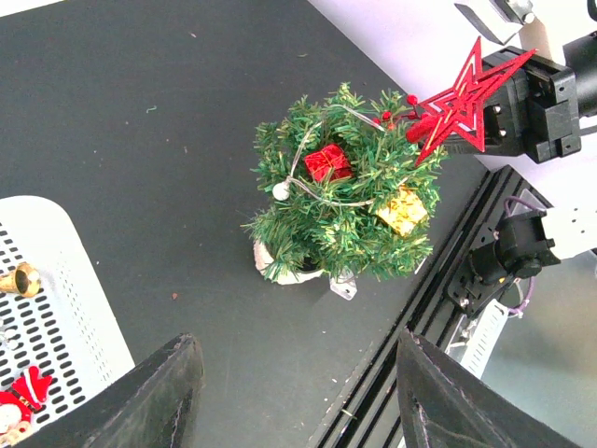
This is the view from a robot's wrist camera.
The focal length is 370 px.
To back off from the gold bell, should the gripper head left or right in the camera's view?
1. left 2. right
2

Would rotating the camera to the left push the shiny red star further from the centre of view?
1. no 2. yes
2

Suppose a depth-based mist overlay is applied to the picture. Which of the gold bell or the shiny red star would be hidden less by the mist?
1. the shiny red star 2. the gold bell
1

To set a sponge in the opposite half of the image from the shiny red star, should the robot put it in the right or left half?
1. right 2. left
2

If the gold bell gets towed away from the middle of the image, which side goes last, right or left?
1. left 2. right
2

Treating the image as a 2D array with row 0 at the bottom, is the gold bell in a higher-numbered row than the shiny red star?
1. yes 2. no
2

